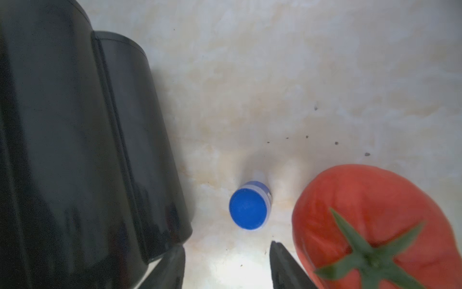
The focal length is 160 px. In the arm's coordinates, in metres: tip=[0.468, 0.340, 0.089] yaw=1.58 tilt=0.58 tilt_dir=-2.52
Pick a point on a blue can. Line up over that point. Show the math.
Blue can: at (249, 205)
Where the gripper would land: (246, 218)
Gap right in the image ≈ 0.002 m
Gap up in the image ≈ 0.011 m
Image right, in the arm's axes = (cos(yaw), sin(yaw)) = (cos(1.58), sin(1.58)) = (-0.009, 1.000)
Image up, in the arm's axes = (-sin(yaw), cos(yaw)) = (-1.000, -0.009)
Move = gap right × image right + gap up × image up = 0.002 × (-0.009, 1.000) + 0.011 × (-1.000, -0.009) = (-0.011, 0.002) m
Target = tip + move = (0.468, 0.340) + (-0.011, 0.002) = (0.457, 0.342) m
Length of the move = √((-0.011)² + 0.002²) = 0.011 m
Already lined up (within 0.02 m)? 0.011 < 0.02, so yes
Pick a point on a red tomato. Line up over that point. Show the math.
Red tomato: at (362, 213)
Where the gripper would land: (246, 218)
Gap right in the image ≈ 0.070 m
Gap up in the image ≈ 0.021 m
Image right, in the arm's axes = (cos(yaw), sin(yaw)) = (cos(1.58), sin(1.58)) = (-0.009, 1.000)
Image up, in the arm's axes = (-sin(yaw), cos(yaw)) = (-1.000, -0.009)
Move = gap right × image right + gap up × image up = 0.070 × (-0.009, 1.000) + 0.021 × (-1.000, -0.009) = (-0.022, 0.070) m
Target = tip + move = (0.468, 0.340) + (-0.022, 0.070) = (0.446, 0.410) m
Length of the move = √((-0.022)² + 0.070²) = 0.073 m
Already lined up (within 0.02 m)? 0.073 ≥ 0.02, so no
